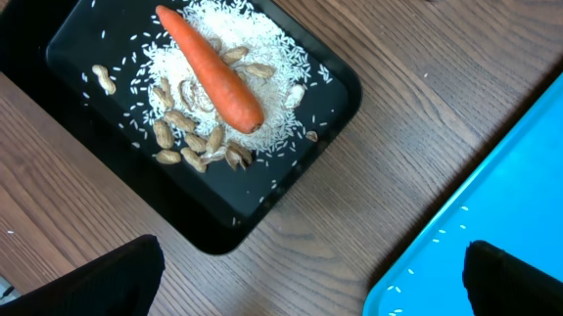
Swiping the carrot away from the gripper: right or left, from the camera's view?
Left
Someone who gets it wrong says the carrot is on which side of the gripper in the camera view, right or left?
Right
